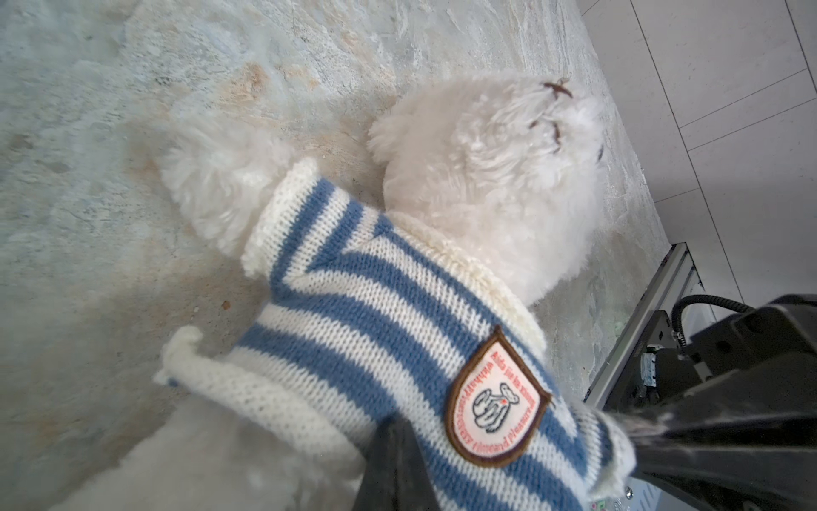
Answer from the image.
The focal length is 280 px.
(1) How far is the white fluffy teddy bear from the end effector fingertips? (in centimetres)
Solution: 3.5 centimeters
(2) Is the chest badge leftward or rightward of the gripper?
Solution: right
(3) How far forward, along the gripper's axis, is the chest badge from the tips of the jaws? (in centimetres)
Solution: 0.5 centimeters
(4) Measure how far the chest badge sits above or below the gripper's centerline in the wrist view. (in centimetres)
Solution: up by 1.0 centimeters
